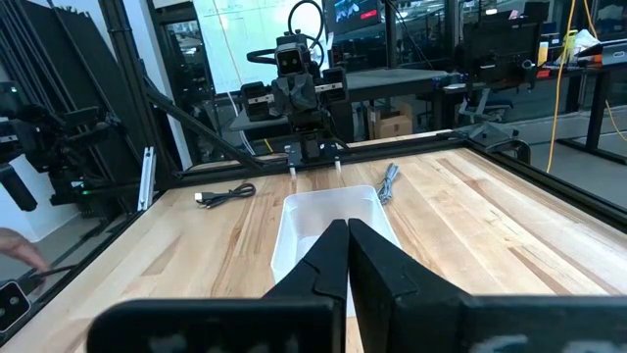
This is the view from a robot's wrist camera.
What is the Euclidean distance between the surface at column 325, row 154 and the surface at column 18, row 50?
[A] 2.76 metres [B] 1.63 metres
=> [A] 2.76 metres
Nearer to camera: the surface at column 133, row 246, or the surface at column 320, row 241?
[A] the surface at column 133, row 246 [B] the surface at column 320, row 241
=> [B] the surface at column 320, row 241
I want the one farther from the camera, the surface at column 269, row 136 or the surface at column 325, row 154.
[A] the surface at column 269, row 136 [B] the surface at column 325, row 154
=> [A] the surface at column 269, row 136
depth of the surface at column 145, row 26
[A] 18.34 metres [B] 3.13 metres [C] 5.64 metres [D] 10.17 metres
=> [B] 3.13 metres
What distance separates the surface at column 83, row 94 from the camera?
[A] 4.72 metres [B] 2.52 metres
=> [B] 2.52 metres
